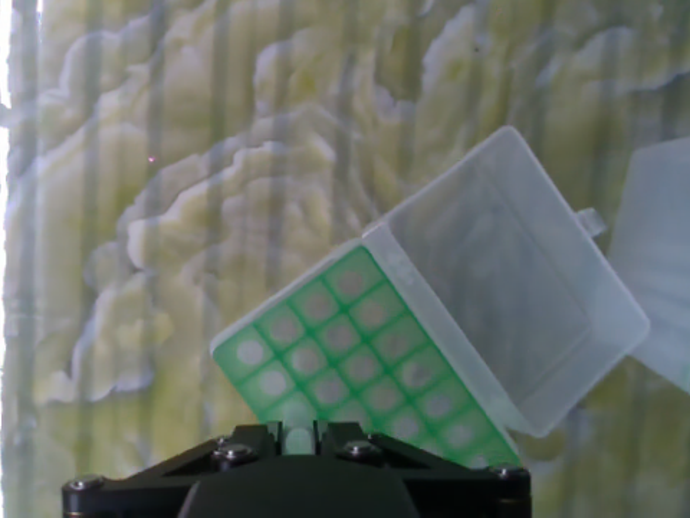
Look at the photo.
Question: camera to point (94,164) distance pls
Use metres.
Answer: 0.406 m.

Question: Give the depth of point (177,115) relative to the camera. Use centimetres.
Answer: 40.5 cm.

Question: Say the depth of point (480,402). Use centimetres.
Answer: 29.2 cm.

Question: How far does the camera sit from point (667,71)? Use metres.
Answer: 0.410 m.

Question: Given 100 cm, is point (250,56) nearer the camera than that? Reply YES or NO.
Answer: YES.

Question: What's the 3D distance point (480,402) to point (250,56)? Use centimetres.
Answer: 24.9 cm.

